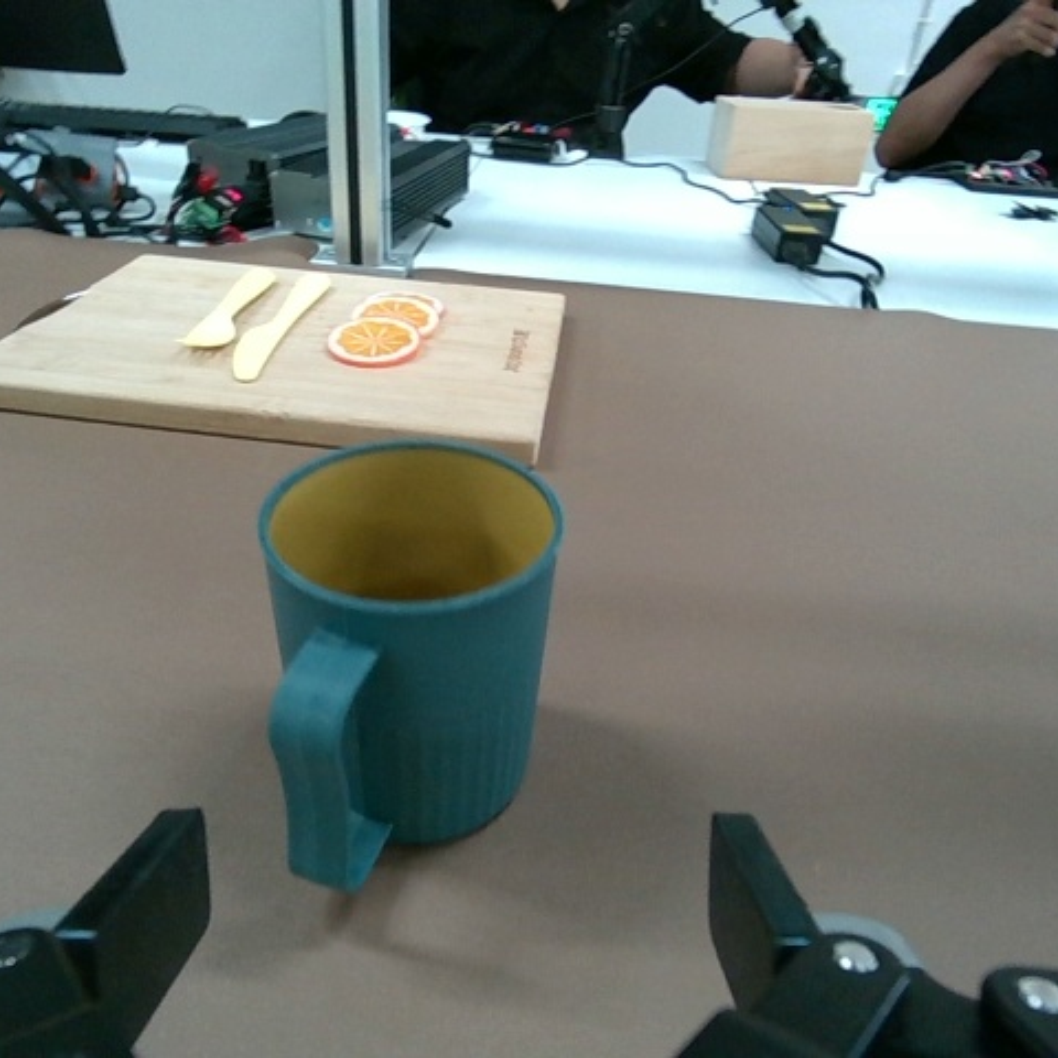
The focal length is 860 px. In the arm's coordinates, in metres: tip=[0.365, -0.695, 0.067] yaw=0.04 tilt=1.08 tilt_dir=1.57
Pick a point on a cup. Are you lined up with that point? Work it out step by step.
Cup: pixel (419, 664)
Going straight down, the gripper lands at: (451, 1055)
Offset right in the picture ≈ -0.012 m
Offset up in the picture ≈ 0.056 m
Picture right, in the arm's axes = (cos(yaw), sin(yaw)) = (cos(0.04), sin(0.04)) = (0.999, 0.040)
Picture up, in the arm's axes = (-sin(yaw), cos(yaw)) = (-0.040, 0.999)
Move = offset right × picture right + offset up × picture up = -0.012 × (0.999, 0.040) + 0.056 × (-0.040, 0.999) = (-0.014, 0.055) m
Target = tip + move = (0.365, -0.695) + (-0.014, 0.055) = (0.351, -0.640) m
Distance to move = √((-0.014)² + 0.055²) = 0.057 m
Lined up (within 0.02 m)? 0.057 ≥ 0.02, so no
